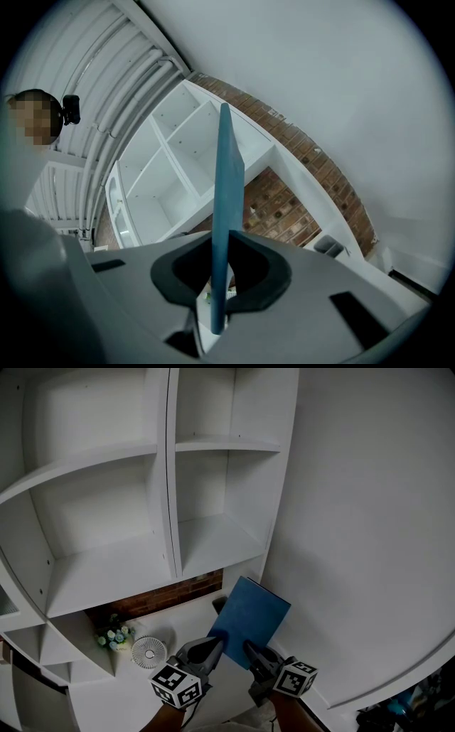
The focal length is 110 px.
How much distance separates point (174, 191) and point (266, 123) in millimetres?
740

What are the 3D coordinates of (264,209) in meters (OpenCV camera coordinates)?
(0.210, 0.164, 0.556)

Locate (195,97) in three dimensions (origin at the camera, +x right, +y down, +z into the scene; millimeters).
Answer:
(-174, -483, 526)

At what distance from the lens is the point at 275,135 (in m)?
0.583

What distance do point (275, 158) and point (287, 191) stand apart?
0.887 ft

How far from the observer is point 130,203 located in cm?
48.8

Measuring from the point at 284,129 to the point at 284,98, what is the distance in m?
0.183

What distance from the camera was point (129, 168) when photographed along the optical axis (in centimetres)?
63.5

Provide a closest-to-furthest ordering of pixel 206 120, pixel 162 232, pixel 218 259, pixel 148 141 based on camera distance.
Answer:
1. pixel 218 259
2. pixel 206 120
3. pixel 162 232
4. pixel 148 141

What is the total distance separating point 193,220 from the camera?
1.328 feet

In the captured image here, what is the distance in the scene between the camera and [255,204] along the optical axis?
0.573 m

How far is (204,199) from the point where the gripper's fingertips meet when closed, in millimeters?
229

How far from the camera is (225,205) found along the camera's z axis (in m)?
0.091

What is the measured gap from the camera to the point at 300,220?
1.605ft

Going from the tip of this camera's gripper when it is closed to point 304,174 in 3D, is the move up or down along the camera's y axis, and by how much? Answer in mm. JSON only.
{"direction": "up", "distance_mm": 67}

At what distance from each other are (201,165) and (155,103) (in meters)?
1.181

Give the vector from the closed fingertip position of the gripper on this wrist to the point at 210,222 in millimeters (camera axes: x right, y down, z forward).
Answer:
(-90, 216, 527)

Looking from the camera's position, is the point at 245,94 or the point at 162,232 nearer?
the point at 162,232

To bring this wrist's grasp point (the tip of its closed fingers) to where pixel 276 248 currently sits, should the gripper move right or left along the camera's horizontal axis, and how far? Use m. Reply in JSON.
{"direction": "right", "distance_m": 0.043}

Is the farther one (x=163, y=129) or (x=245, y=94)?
(x=245, y=94)

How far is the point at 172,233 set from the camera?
14.37 inches

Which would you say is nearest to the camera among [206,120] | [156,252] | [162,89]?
[156,252]

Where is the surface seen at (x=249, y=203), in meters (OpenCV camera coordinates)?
(0.135, 0.136, 0.583)

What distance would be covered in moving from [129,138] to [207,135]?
1.347 m

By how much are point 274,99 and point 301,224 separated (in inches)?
28.51

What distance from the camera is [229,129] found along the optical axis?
11.2 centimetres

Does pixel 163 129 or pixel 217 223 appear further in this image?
pixel 163 129
